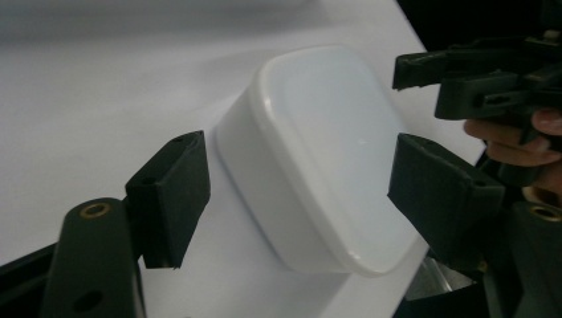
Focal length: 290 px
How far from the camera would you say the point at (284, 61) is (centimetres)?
14 centimetres
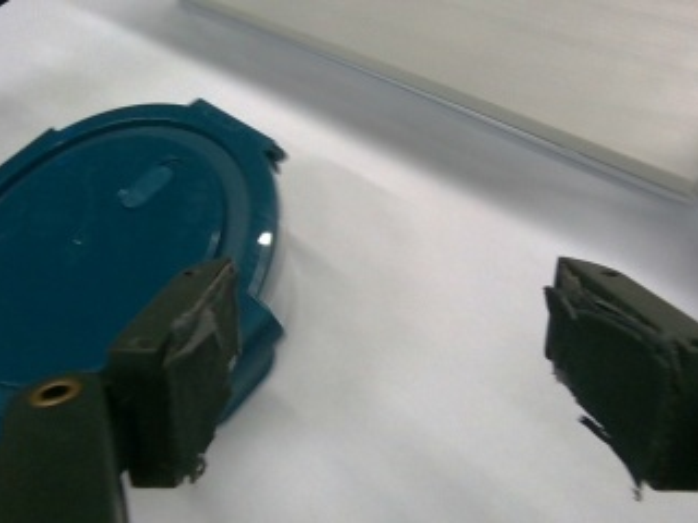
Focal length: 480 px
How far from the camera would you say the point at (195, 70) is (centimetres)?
33 centimetres
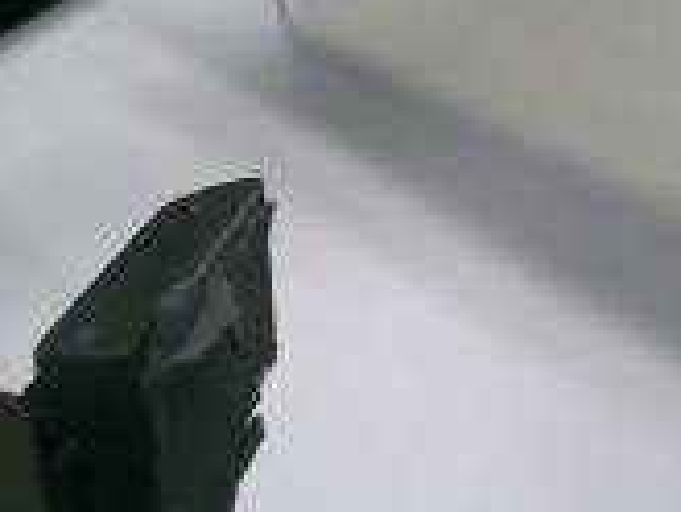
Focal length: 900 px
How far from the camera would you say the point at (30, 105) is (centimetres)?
52 centimetres
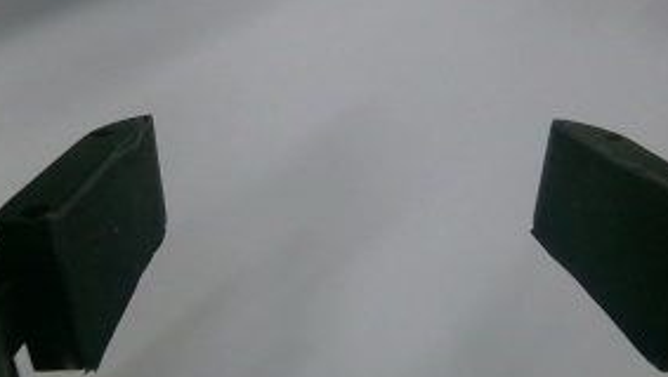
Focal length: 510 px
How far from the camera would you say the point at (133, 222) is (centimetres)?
9 centimetres
